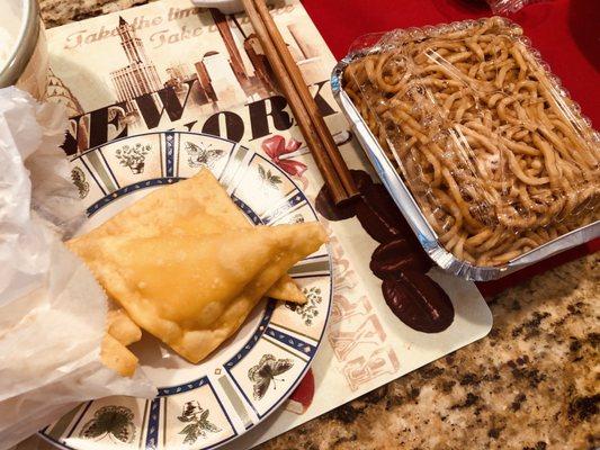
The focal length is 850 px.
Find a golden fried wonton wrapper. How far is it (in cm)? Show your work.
Location: (198, 279)
Edge pixels: (108, 293), (324, 241)
Size in the image = √((324 - 108)² + (293 - 241)²) = 222 px
Actual size ≈ 13.4 cm
Distance = focal length · actual size / size in the image = 850 · 13.4 / 222 = 51.3 cm
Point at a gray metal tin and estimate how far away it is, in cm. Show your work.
Location: (417, 213)
Edge pixels: (331, 89), (522, 267)
Size in the image = √((522 - 331)² + (267 - 89)²) = 261 px
Actual size ≈ 17.4 cm
Distance = focal length · actual size / size in the image = 850 · 17.4 / 261 = 56.7 cm
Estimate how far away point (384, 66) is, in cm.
60.1
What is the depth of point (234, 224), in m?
0.547
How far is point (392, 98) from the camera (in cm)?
58.8
